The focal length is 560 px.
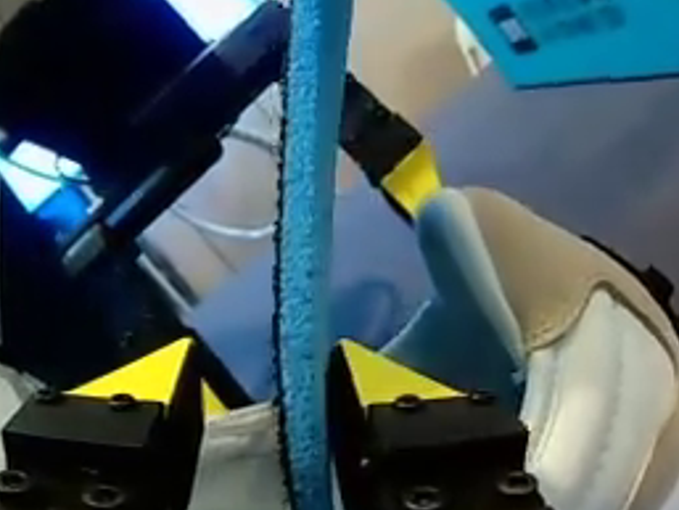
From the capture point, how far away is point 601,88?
1.376 ft

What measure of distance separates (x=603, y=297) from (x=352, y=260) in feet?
1.498

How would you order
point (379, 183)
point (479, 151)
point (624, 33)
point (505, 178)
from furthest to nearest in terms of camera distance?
1. point (479, 151)
2. point (505, 178)
3. point (624, 33)
4. point (379, 183)

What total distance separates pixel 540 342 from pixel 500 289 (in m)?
0.014

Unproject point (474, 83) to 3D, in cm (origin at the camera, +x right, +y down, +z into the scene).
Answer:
(20.8, -25.0, 79.3)

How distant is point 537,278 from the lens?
0.370ft

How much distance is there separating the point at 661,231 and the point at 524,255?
0.172m

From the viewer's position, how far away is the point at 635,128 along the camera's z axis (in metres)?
0.330

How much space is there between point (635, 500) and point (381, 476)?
0.055 m

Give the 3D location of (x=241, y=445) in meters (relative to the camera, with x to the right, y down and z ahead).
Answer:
(-0.024, 0.051, 0.141)

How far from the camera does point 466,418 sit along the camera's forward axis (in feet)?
0.292

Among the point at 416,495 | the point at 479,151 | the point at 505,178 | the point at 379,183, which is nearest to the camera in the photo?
the point at 416,495

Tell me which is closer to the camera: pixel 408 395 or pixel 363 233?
pixel 408 395

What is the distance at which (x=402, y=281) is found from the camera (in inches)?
16.88

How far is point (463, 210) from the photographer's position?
0.119 m

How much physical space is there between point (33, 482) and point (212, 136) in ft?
0.481

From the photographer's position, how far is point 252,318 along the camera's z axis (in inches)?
24.64

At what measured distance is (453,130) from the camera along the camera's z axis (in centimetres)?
67.4

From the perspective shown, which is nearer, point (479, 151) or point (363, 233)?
point (479, 151)

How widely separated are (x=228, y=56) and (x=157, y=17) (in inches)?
1.15

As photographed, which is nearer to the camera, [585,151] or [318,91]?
[318,91]

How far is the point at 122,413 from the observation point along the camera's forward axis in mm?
86

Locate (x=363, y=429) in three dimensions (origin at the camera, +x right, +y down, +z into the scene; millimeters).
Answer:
(4, 29, 90)
